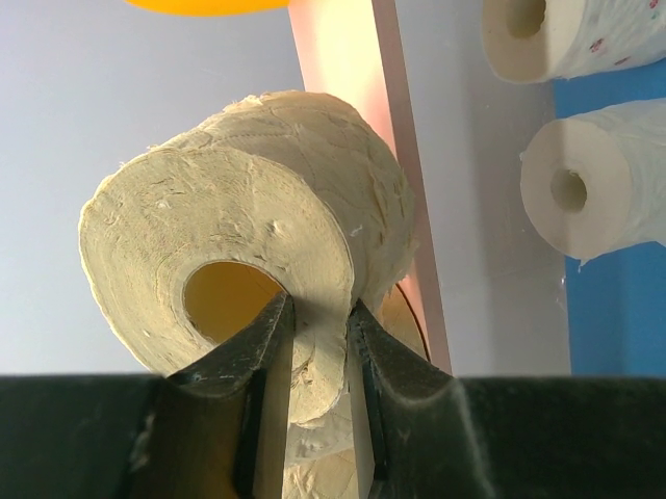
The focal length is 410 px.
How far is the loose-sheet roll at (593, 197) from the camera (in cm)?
29.7
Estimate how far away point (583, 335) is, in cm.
47.4
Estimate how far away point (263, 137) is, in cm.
12.6
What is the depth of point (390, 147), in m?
0.210
